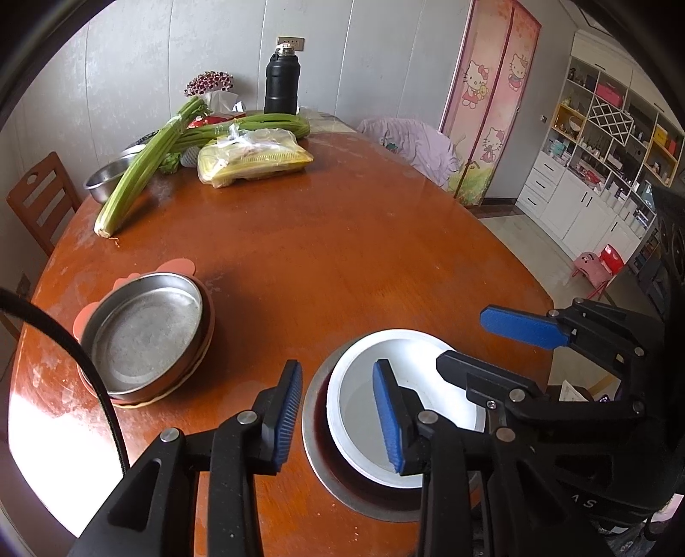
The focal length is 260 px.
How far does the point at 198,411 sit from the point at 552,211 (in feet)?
10.689

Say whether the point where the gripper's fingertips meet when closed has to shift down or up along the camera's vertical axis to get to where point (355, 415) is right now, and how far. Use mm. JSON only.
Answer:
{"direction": "down", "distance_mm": 37}

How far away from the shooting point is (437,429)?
7.1cm

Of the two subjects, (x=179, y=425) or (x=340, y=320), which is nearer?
(x=179, y=425)

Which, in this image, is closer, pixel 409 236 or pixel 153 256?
pixel 153 256

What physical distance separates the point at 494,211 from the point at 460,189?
2.125 ft

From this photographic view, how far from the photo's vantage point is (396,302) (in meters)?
0.286

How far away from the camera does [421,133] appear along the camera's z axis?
1152 millimetres

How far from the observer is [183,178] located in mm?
438

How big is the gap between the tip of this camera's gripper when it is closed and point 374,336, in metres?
0.052

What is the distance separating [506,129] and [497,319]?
2.373 m

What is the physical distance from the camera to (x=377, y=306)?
10.98 inches

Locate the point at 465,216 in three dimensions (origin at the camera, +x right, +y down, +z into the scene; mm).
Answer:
(243, -160, 449)

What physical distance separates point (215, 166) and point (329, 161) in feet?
0.863

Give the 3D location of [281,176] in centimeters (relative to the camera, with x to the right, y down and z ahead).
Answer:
(-11.1, -23.4, 45.4)

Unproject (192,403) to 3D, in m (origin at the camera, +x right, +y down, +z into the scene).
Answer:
(-0.126, 0.088, 0.186)

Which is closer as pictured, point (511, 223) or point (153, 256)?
point (153, 256)

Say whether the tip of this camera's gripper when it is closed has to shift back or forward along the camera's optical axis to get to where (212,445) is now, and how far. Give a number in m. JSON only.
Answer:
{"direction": "back", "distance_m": 0.068}

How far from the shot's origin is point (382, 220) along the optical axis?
1.283ft

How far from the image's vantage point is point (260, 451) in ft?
0.221

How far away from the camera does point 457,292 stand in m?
0.309

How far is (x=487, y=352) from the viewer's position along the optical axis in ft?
0.837

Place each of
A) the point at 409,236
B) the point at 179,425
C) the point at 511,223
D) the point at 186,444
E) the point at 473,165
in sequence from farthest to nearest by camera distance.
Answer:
the point at 511,223 → the point at 473,165 → the point at 409,236 → the point at 179,425 → the point at 186,444

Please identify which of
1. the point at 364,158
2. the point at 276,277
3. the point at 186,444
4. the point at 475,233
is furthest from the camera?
the point at 364,158

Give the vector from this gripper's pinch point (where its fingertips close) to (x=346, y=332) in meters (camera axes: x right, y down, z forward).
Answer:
(0.007, -0.003, 0.123)

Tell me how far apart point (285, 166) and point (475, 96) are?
171.6 centimetres

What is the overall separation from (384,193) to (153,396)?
0.463 meters
